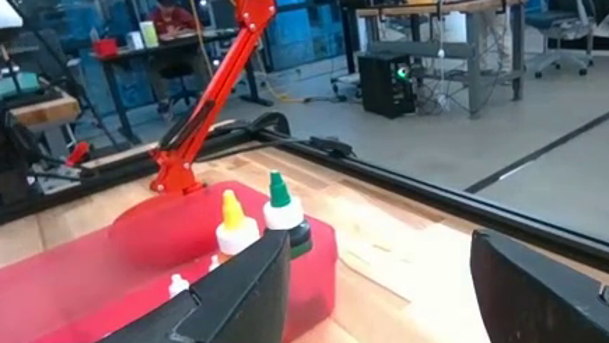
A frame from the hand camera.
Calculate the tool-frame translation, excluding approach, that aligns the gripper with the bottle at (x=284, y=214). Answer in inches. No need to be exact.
2 inches left, 3 inches down
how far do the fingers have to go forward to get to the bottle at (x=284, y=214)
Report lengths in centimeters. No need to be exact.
About 19 centimeters
